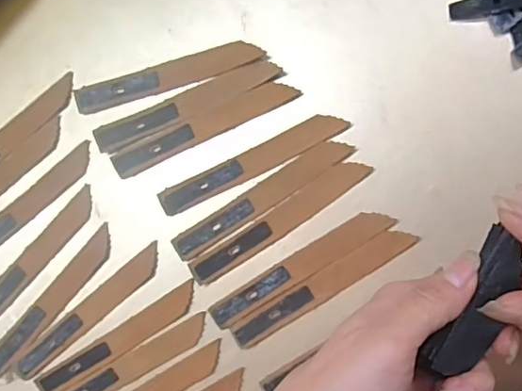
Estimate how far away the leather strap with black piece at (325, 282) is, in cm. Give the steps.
Opposite edges: (235, 340), (409, 234)
Physical size ≈ 12.4 cm
Size in pixels = sqrt((409 - 235)^2 + (340 - 234)^2) = 204 px
Focal length ≈ 540 px
Distance = focal length * physical size / size in pixels = 540 * 12.4 / 204 = 32.8 cm
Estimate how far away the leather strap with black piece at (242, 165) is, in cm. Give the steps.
Opposite edges: (162, 207), (341, 118)
Physical size ≈ 12.4 cm
Size in pixels = sqrt((341 - 162)^2 + (207 - 118)^2) = 200 px
Distance = focal length * physical size / size in pixels = 540 * 12.4 / 200 = 33.5 cm
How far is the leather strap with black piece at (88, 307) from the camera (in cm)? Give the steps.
Opposite edges: (15, 375), (157, 255)
Physical size ≈ 12.1 cm
Size in pixels = sqrt((157 - 15)^2 + (375 - 255)^2) = 186 px
Distance = focal length * physical size / size in pixels = 540 * 12.1 / 186 = 35.1 cm
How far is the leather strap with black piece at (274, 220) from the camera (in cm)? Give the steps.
Opposite edges: (195, 280), (362, 164)
Physical size ≈ 12.5 cm
Size in pixels = sqrt((362 - 195)^2 + (280 - 164)^2) = 203 px
Distance = focal length * physical size / size in pixels = 540 * 12.5 / 203 = 33.3 cm
